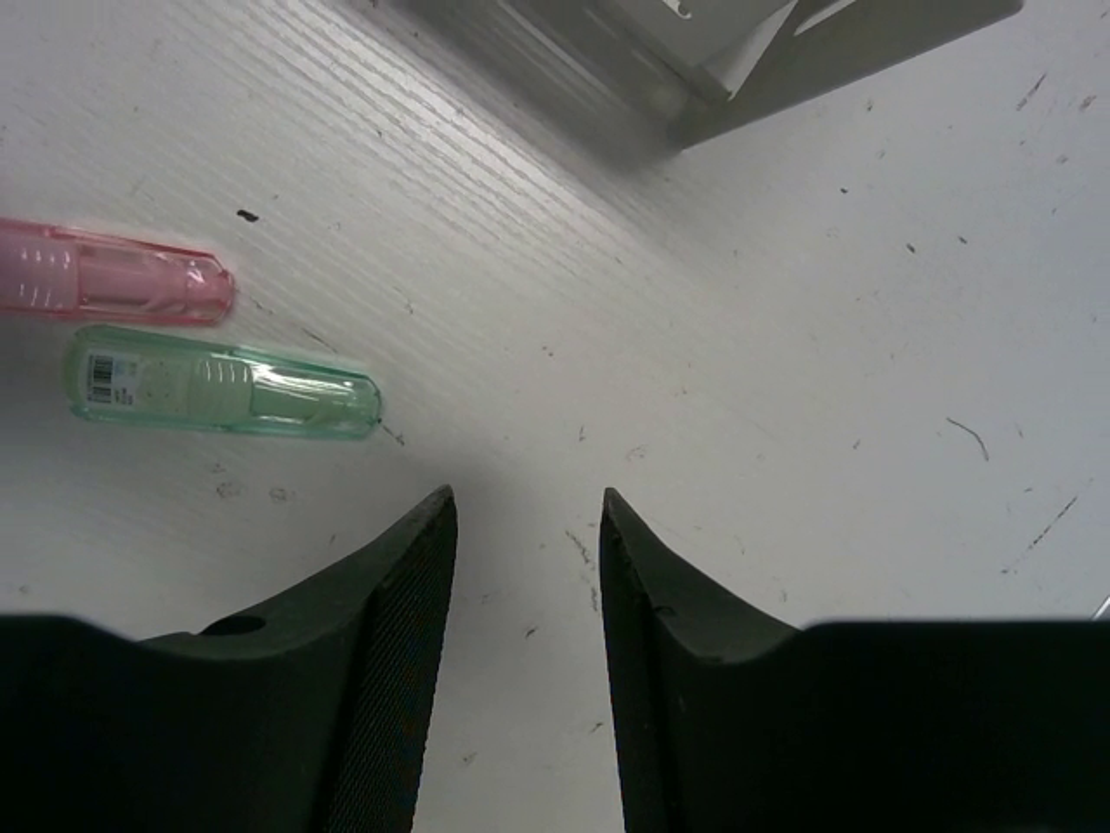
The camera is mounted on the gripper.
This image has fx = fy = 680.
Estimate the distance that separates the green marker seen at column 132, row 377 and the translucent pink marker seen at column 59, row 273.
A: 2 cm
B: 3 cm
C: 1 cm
B
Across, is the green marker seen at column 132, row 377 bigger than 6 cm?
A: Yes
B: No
B
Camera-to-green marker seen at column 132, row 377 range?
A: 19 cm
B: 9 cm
A
